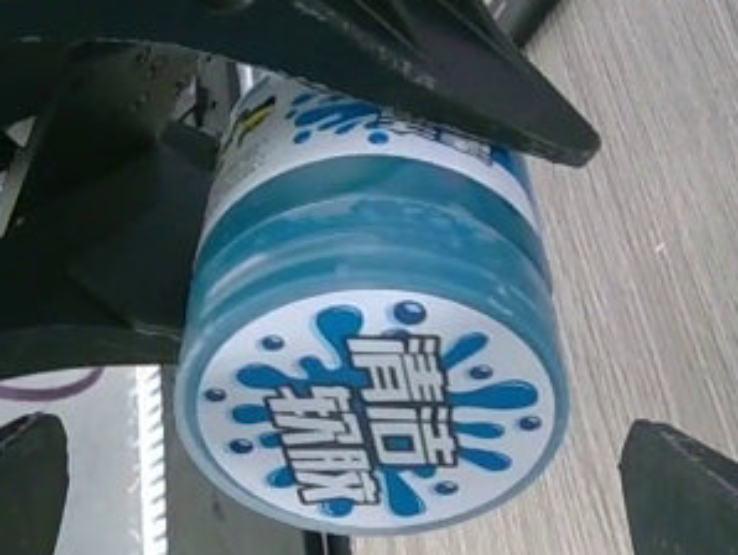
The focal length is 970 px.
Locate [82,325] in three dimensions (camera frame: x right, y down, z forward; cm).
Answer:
(-5.6, 0.9, 18.8)

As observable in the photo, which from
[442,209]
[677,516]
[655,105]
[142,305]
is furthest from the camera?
[655,105]

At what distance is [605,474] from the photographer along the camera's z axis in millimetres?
343

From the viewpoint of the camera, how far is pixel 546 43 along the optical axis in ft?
1.400

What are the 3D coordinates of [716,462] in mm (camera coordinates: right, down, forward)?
(43, 23, 119)

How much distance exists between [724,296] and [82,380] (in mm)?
435

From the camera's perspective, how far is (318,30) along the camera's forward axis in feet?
0.492

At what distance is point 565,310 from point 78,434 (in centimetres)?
36.8

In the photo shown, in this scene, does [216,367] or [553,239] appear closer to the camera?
[216,367]

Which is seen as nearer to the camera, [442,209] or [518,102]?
[442,209]

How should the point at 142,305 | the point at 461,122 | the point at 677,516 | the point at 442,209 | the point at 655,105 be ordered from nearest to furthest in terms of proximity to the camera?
1. the point at 677,516
2. the point at 442,209
3. the point at 461,122
4. the point at 142,305
5. the point at 655,105

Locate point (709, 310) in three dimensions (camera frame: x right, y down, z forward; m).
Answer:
(0.117, 0.012, 0.334)

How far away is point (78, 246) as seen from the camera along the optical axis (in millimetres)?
201

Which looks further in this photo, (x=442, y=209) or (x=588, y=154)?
(x=588, y=154)

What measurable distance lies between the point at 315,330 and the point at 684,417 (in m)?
0.230

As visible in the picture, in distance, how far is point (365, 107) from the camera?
166 millimetres

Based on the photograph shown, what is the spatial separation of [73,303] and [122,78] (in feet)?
0.152

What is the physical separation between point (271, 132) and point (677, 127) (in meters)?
0.238

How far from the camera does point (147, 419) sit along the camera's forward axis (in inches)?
22.21

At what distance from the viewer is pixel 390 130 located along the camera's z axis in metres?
0.160

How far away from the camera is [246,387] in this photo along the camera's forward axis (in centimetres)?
13.9

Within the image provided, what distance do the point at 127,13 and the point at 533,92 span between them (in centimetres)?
7.8

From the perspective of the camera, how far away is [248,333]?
0.439 feet
